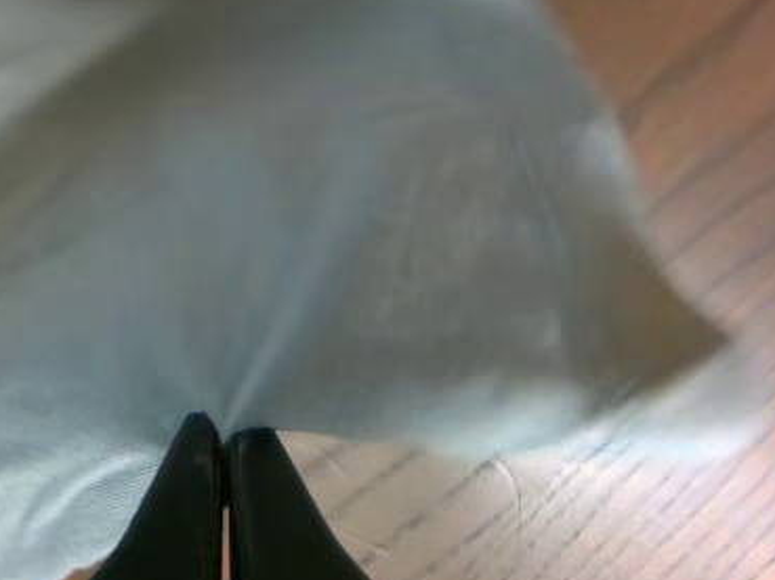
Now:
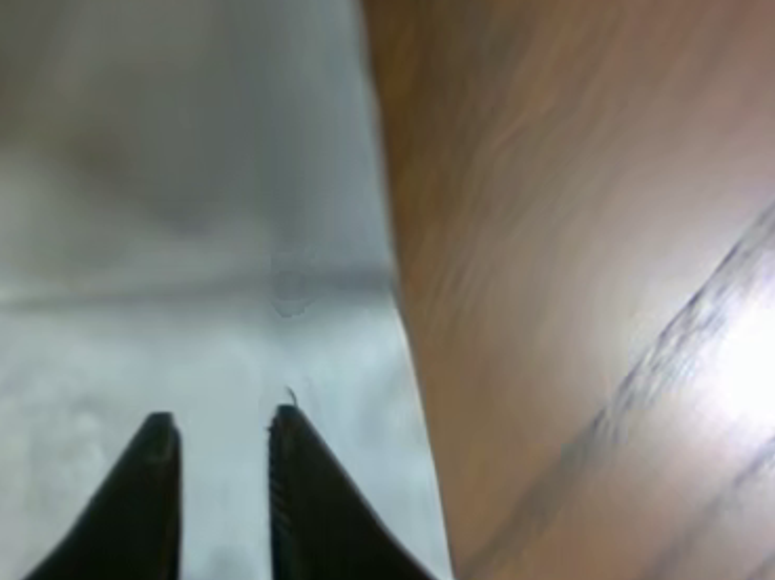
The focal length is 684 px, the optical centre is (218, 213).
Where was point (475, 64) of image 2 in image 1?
out of view
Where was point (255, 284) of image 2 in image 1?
[341, 43]
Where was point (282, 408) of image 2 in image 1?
on the gripper
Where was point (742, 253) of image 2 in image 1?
[660, 90]
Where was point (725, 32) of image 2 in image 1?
out of view
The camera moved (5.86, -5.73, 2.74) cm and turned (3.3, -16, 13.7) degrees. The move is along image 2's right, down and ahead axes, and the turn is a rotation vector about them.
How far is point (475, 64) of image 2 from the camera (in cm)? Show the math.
In image 1: out of view, so can't triangulate
Estimated depth: about 11.0 cm
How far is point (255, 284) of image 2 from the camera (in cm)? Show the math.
In image 1: (341, 43)
Lens distortion: small
Corrected for the turn = (341, 43) rotated by (-3.3, 16, -13.7) degrees = (505, 22)
Disparity in y = 22 - 284 = -262 px
Pixels from centre = 22 - 213 = -191 px
Depth = (focal length * move down - pixels from centre * move ahead) / disparity = (684 * (-5.73) - (-191) * 2.74) / (-262) = (-3919.32 - (-523.34)) / (-262) = -3395.98 / (-262) = 13.0 cm
